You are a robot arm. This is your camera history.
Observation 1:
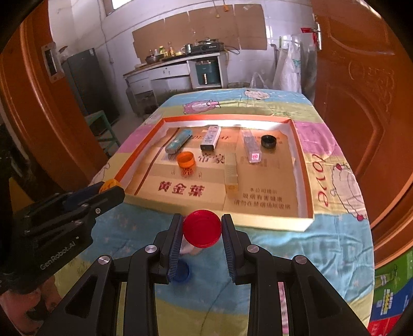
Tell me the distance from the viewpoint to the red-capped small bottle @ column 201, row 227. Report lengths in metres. about 0.121 m
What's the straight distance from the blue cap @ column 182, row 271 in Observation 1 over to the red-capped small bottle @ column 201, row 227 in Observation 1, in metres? about 0.080 m
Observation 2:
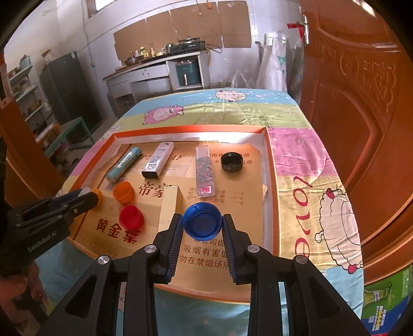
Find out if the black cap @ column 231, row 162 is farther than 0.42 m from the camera no
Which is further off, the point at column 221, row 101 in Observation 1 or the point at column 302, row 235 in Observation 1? the point at column 221, row 101 in Observation 1
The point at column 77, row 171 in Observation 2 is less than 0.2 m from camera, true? no
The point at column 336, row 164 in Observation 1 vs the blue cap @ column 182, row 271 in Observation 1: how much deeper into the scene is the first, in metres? about 0.061 m
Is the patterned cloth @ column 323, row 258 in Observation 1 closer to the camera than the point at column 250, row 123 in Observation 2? yes
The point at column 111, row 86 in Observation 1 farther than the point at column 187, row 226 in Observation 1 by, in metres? about 1.994 m
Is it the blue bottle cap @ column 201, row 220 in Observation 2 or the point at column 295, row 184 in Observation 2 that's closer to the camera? the blue bottle cap @ column 201, row 220 in Observation 2
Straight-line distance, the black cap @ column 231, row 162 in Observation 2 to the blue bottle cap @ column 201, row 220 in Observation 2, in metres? about 0.110 m
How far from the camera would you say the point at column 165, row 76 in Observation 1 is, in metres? about 1.473 m
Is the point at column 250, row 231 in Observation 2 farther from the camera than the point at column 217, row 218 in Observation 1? yes
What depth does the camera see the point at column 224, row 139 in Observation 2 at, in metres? about 0.252 m
